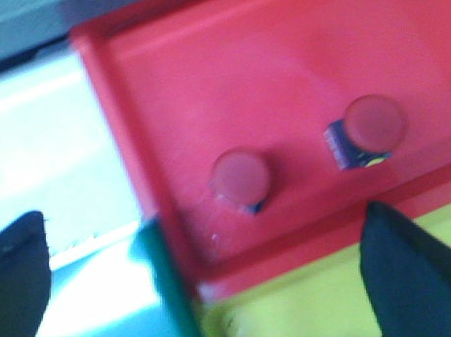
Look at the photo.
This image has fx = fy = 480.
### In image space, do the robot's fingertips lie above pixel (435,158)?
no

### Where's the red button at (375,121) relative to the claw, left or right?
right

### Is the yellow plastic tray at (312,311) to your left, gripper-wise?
no

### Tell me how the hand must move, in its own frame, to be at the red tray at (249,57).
right: 1.4 inches; down: 1.1 inches; forward: 11.5 inches

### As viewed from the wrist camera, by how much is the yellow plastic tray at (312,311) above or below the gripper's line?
down: 7.3 inches

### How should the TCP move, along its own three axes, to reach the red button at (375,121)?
right: 4.0 inches; down: 1.5 inches; forward: 7.1 inches

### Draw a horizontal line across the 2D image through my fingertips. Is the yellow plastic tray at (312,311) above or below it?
below

